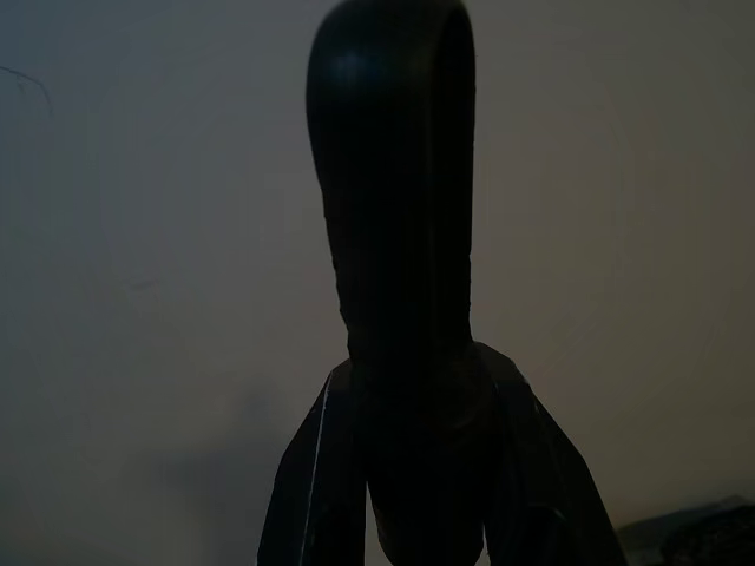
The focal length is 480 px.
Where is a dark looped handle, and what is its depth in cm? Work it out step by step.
Location: (392, 309)
Edges: (321, 187), (471, 187)
Size in the image = 471 − 321 = 150 px
True size ≈ 1.9 cm
Distance = focal length × true size / size in the image = 480 × 1.9 / 150 = 6.1 cm
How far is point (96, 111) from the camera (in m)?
0.228
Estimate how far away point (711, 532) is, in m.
0.481
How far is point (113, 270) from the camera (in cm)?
27.5
